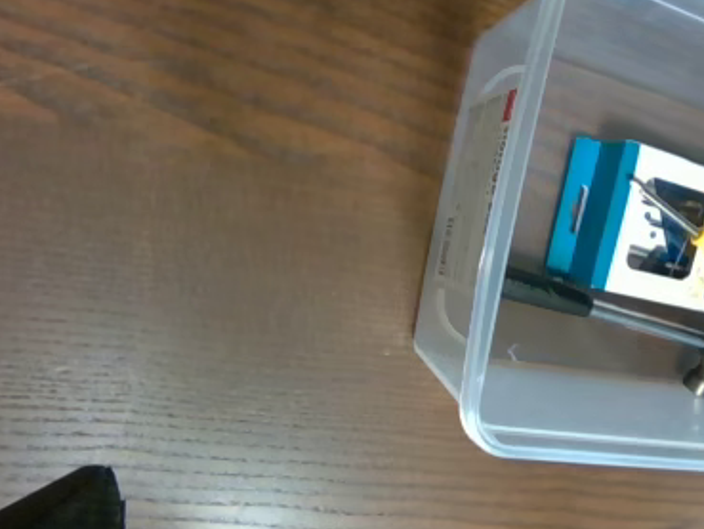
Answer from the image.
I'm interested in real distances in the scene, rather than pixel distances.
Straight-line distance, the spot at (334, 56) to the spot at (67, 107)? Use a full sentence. The distance from the spot at (334, 56) to the spot at (67, 107) is 11.0 centimeters.
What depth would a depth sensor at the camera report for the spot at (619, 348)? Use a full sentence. The z-distance from the camera to the spot at (619, 348) is 33.3 centimeters.
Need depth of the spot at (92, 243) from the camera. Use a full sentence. The camera sees the spot at (92, 243) at a depth of 27.4 centimeters.
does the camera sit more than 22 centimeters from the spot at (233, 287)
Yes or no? yes
